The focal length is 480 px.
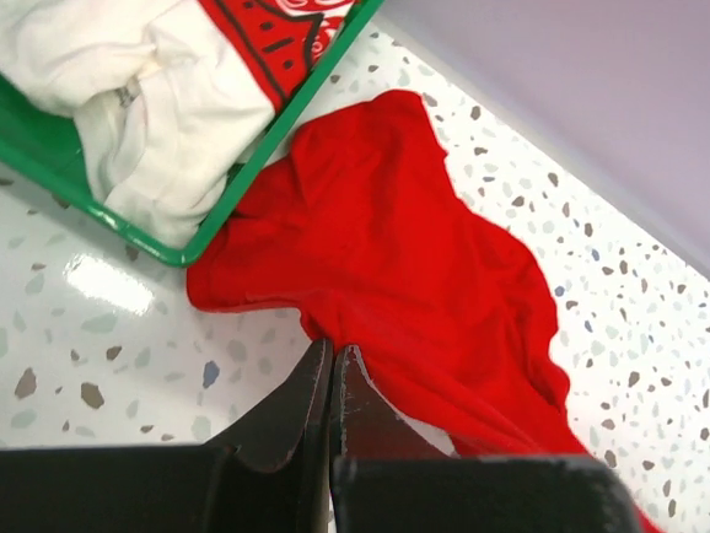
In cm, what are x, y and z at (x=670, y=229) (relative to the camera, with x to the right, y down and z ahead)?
(43.4, -5.2, 64.8)

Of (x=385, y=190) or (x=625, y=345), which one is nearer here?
(x=385, y=190)

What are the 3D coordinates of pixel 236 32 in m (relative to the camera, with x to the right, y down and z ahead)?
(-0.099, -0.195, 0.399)

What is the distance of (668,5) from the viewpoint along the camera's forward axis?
0.418 metres

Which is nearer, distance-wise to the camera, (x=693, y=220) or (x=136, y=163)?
(x=136, y=163)

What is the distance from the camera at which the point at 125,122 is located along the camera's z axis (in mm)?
371

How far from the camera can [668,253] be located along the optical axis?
2.101 feet

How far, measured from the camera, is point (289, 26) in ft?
1.379

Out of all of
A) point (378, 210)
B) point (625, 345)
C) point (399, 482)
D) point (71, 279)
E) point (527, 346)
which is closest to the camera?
point (399, 482)

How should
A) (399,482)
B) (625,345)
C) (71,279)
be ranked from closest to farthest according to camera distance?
1. (399,482)
2. (71,279)
3. (625,345)

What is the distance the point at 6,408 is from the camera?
33.0cm

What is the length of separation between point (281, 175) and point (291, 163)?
14 mm

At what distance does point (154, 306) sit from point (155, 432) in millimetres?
97

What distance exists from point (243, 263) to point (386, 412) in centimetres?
31.9

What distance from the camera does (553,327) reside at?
20.24 inches

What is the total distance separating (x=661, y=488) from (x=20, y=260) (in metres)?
0.695

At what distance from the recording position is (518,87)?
559 mm

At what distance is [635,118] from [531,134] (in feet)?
0.369

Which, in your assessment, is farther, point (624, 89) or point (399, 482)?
point (624, 89)

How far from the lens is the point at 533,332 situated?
1.623 ft

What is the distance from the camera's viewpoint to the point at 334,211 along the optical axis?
438 mm

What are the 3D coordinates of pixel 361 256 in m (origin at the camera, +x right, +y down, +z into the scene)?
(0.006, -0.009, 0.438)

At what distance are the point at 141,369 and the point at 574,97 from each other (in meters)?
0.523
